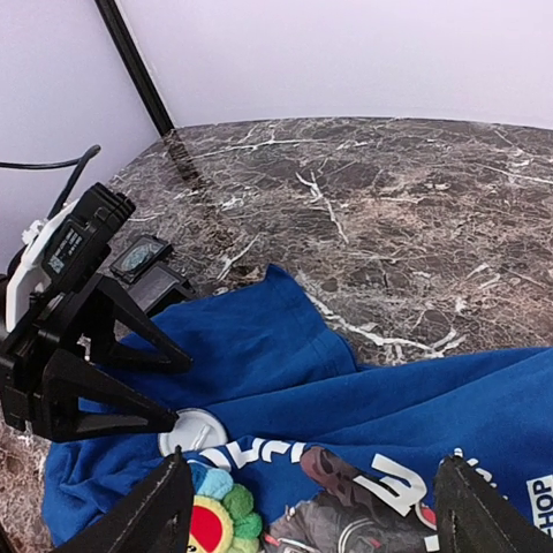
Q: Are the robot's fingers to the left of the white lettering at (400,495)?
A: Yes
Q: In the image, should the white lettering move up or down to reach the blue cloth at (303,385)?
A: Up
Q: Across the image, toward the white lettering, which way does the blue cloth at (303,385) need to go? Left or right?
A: Right
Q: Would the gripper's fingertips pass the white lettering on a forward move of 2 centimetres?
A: No
